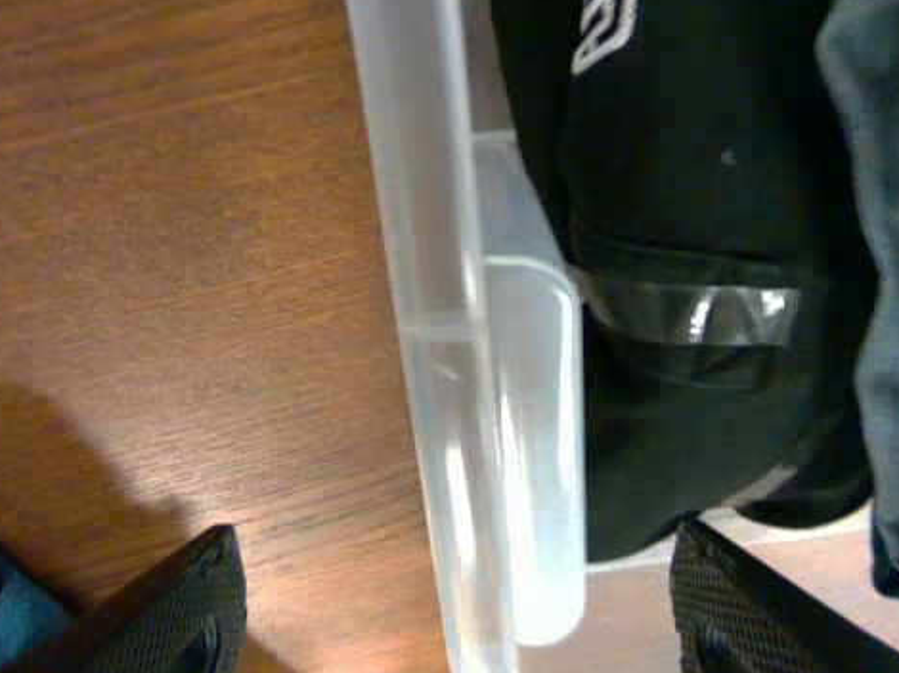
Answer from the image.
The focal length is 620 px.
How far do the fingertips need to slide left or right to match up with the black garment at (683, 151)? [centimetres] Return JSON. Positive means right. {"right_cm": 4.6}
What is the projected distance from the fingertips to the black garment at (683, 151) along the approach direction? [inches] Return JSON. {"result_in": 2.3}
